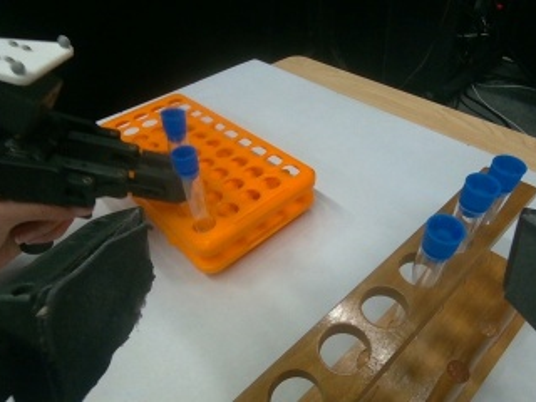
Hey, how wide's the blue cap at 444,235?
About 0.016 meters
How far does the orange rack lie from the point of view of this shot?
About 0.310 meters
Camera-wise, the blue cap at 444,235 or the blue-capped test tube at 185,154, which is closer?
The blue cap
